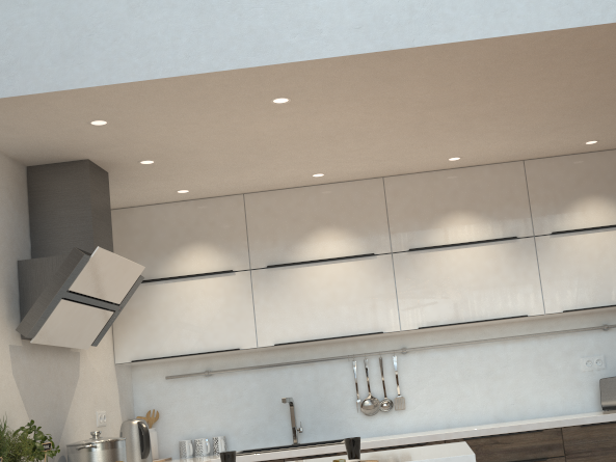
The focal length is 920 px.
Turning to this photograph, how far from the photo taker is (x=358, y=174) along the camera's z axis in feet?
18.0

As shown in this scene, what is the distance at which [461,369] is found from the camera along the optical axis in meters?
5.66

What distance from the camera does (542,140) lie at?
201 inches

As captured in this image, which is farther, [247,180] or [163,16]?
[247,180]

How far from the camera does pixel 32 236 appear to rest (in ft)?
15.2

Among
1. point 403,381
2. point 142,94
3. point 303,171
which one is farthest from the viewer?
point 403,381

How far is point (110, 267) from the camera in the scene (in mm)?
4620

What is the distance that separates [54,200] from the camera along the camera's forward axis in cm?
465

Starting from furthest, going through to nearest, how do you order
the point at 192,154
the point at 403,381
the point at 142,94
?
the point at 403,381, the point at 192,154, the point at 142,94

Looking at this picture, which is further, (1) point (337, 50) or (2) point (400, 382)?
(2) point (400, 382)

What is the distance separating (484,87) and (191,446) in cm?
293

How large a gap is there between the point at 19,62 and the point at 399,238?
255 centimetres

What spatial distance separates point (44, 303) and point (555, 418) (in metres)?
2.83

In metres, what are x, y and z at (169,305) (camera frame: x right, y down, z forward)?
(-0.83, 0.45, 5.63)

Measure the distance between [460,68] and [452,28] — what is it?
31cm

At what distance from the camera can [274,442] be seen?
5731 millimetres

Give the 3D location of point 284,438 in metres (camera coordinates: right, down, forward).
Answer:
(-0.15, 1.29, 5.73)

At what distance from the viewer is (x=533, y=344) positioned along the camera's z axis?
5629mm

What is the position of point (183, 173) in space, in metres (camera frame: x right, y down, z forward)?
(-0.67, -0.31, 5.11)

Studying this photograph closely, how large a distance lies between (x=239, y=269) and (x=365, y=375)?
1025mm

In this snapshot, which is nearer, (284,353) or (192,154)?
(192,154)

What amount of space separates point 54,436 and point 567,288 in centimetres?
295

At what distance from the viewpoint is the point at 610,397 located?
5.35 metres
